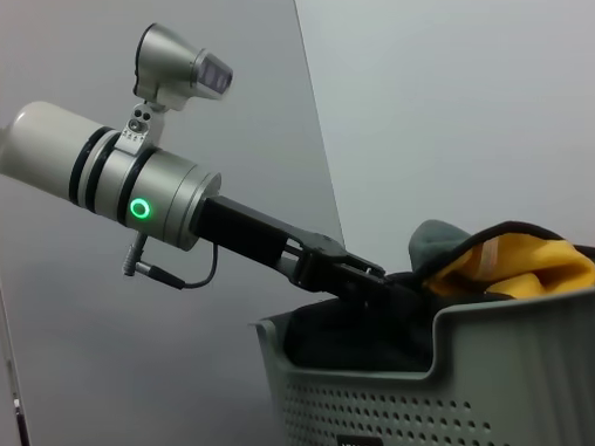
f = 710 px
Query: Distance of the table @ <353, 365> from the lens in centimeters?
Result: Not in this picture
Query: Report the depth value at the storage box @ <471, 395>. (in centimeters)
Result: 38.6
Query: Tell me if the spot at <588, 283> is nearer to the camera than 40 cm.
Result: No
